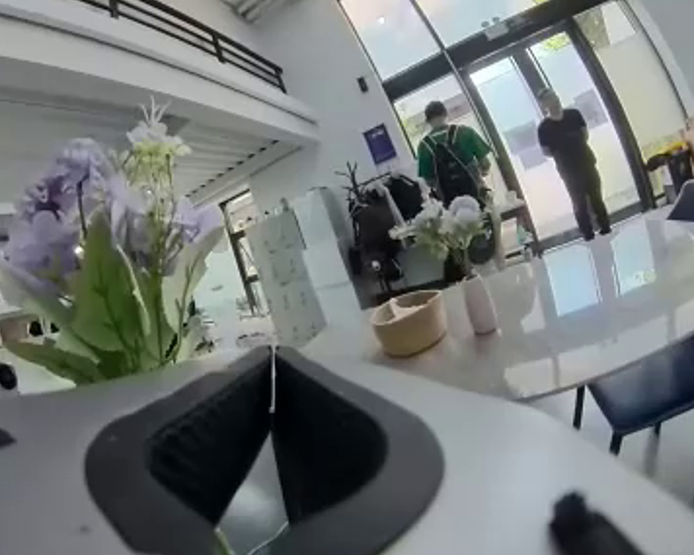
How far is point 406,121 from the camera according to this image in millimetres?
2678

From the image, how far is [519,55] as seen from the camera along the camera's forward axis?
7.638 feet

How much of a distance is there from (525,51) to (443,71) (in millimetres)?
881

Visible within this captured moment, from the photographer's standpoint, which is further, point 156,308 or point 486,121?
point 486,121

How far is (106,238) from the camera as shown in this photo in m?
0.120

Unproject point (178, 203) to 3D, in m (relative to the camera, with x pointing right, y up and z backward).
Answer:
(-0.103, 0.043, -0.157)

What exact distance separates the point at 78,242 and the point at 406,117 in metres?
3.064

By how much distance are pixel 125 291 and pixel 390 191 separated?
277.6cm

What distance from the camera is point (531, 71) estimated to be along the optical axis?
236.0cm

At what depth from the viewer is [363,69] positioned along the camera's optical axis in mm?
2597

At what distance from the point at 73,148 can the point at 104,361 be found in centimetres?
13.4

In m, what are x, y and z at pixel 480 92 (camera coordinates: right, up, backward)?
(1.440, 1.746, -2.573)

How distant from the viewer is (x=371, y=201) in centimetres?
283.4

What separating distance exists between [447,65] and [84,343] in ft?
11.211

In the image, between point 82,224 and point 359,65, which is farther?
point 359,65

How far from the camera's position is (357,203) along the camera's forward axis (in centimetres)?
289.8

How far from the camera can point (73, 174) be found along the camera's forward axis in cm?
12.1

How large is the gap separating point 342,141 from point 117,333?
10.276 ft

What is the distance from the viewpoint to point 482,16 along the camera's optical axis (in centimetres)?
224.3

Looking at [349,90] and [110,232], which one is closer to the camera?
[110,232]

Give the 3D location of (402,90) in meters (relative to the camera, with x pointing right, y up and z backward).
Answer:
(0.663, 1.877, -2.699)
